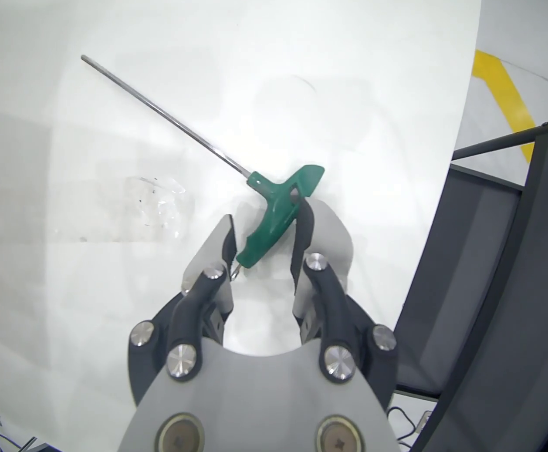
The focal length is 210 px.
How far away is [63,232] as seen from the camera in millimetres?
151

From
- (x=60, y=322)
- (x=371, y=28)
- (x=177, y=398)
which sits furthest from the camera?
(x=60, y=322)

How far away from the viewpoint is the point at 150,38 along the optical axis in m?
0.121

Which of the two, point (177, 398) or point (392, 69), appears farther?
point (392, 69)

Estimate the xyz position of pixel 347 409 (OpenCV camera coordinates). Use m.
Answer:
(0.018, 0.045, 0.049)

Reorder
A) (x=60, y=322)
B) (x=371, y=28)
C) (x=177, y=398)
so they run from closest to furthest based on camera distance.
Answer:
(x=177, y=398) < (x=371, y=28) < (x=60, y=322)

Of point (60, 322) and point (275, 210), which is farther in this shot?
point (60, 322)

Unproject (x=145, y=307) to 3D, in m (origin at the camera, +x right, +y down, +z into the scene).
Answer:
(-0.102, 0.064, 0.158)

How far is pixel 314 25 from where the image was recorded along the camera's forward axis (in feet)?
0.377

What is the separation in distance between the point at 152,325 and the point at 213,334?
21 millimetres

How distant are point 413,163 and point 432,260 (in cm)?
74.6

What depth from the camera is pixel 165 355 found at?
65 millimetres

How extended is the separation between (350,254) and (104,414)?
280 mm

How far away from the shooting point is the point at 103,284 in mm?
157

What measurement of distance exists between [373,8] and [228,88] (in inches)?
4.00

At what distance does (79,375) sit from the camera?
6.99 inches

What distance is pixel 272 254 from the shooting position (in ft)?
0.470

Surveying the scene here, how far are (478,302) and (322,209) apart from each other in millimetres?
973

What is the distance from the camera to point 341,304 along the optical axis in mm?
73

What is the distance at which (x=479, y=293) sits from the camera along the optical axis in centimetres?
70.3

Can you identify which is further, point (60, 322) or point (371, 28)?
point (60, 322)

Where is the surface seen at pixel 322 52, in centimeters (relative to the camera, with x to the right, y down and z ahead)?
(2.9, -10.5, 11.8)

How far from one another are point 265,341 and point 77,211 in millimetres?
174
